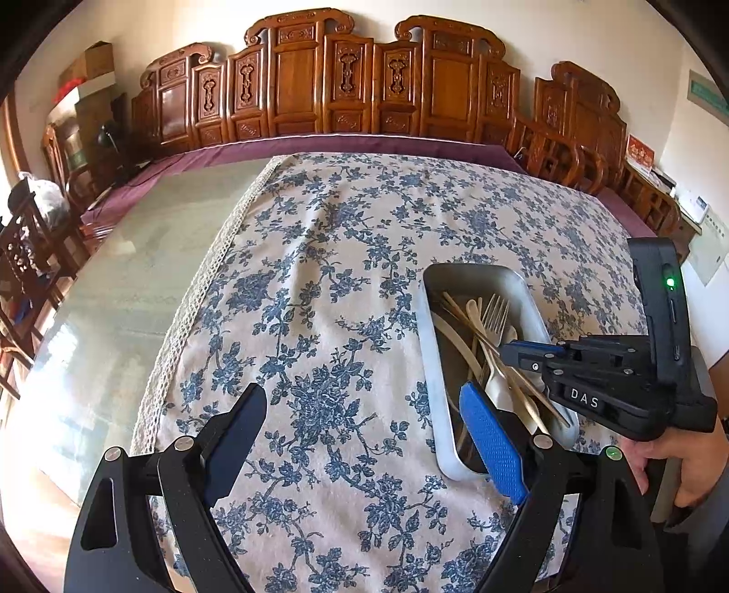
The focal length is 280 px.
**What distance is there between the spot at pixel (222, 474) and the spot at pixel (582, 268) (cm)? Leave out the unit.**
55.3

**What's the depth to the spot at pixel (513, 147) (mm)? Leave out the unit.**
1028

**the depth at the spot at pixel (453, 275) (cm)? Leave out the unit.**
29.8

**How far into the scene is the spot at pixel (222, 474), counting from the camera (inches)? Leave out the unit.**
2.8

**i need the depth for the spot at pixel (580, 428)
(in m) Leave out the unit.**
0.219

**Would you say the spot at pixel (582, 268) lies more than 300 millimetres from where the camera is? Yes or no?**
Yes

